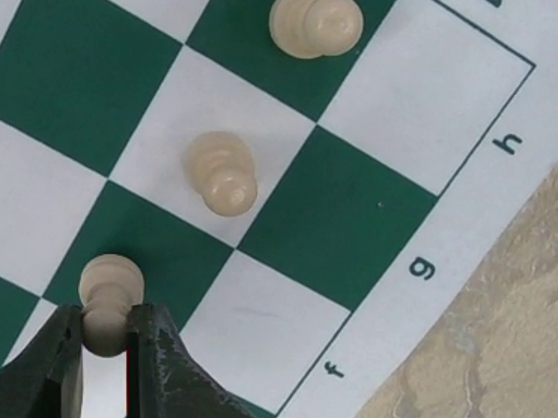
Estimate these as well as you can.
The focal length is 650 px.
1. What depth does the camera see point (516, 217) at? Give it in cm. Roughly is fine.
18 centimetres
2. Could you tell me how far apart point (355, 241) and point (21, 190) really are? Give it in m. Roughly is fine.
0.08 metres
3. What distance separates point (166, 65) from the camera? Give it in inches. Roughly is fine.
6 inches
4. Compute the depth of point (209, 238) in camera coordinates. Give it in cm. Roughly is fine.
16 centimetres
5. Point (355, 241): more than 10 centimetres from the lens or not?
Yes
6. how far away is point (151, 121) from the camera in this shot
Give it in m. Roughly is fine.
0.15 metres
